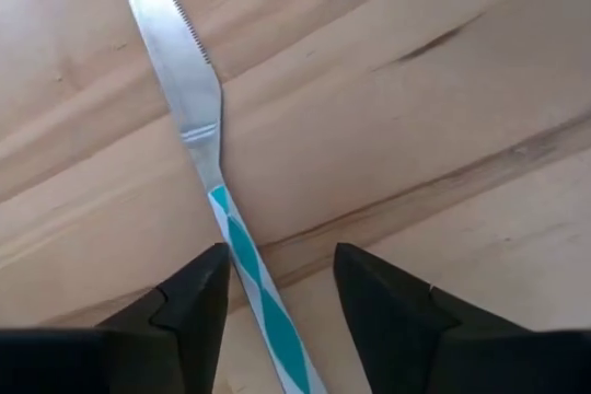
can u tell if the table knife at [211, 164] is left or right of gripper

Left.

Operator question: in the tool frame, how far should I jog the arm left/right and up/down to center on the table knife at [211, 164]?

0.9 inches to the left and 1.1 inches up.

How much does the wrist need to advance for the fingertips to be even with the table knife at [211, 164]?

About 0.5 inches.

